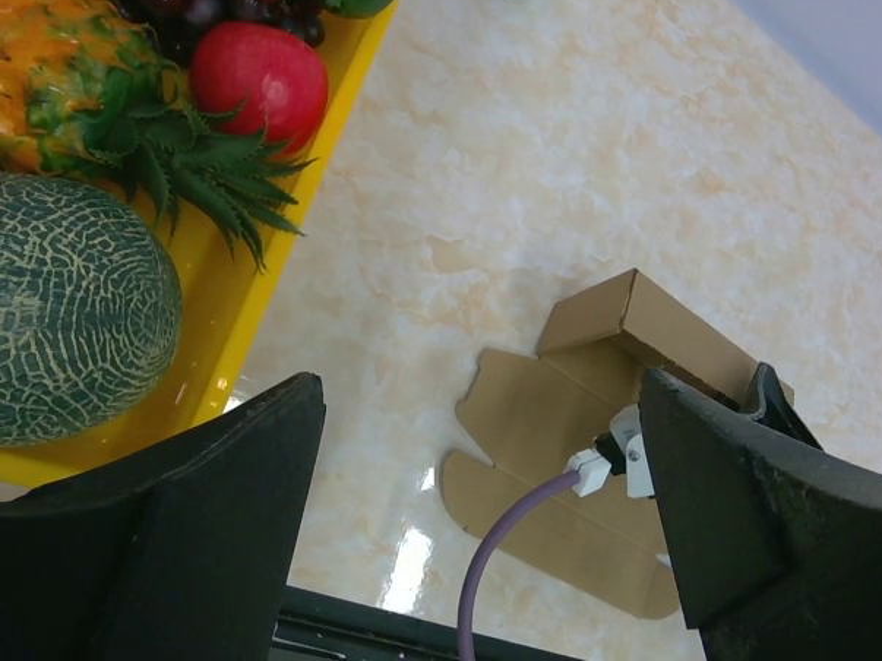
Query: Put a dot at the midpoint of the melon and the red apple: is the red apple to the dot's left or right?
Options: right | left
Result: right
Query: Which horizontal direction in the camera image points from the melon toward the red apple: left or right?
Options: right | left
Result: right
